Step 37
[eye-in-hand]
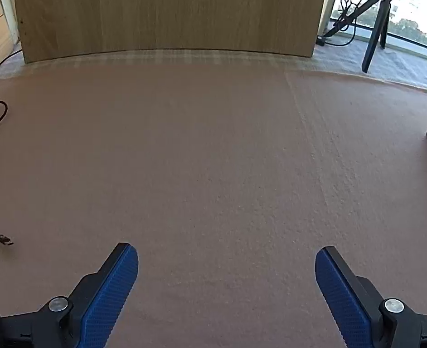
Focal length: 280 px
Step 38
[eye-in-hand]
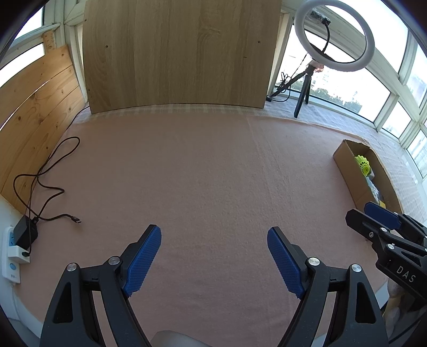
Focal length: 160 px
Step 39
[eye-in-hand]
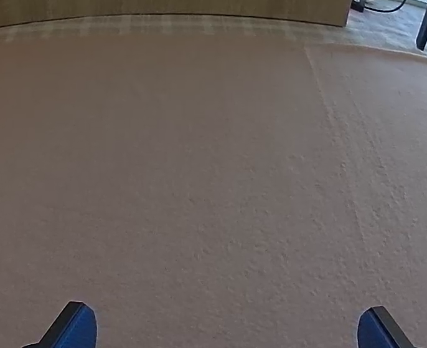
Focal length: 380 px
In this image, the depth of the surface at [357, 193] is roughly 29 cm.
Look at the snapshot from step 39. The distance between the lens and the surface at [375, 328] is 9 cm.
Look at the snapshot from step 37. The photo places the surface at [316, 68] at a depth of 45 cm.
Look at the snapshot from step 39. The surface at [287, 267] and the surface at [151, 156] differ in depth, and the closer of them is the surface at [287, 267].
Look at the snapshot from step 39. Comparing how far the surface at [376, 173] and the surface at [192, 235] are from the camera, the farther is the surface at [376, 173].
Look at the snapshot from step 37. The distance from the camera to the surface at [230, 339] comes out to 20 cm.
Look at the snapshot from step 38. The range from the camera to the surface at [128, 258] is 7 cm.
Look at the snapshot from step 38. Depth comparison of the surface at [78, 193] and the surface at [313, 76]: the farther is the surface at [313, 76].
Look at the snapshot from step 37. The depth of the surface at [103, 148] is 31 cm.
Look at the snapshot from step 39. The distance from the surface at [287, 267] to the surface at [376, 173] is 12 cm.
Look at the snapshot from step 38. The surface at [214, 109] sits 42 cm from the camera.
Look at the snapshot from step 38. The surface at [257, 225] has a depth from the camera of 25 cm.
